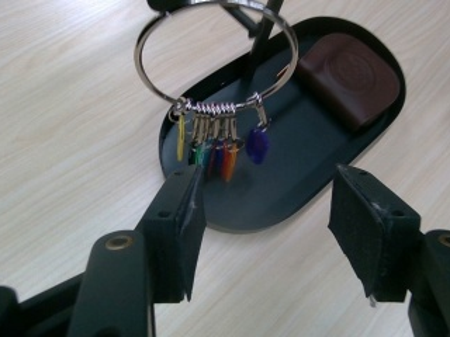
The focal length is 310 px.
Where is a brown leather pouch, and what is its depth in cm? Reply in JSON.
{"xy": [352, 80], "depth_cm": 32.4}
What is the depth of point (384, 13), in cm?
41.2
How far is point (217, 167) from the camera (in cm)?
28.5
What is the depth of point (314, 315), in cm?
26.7
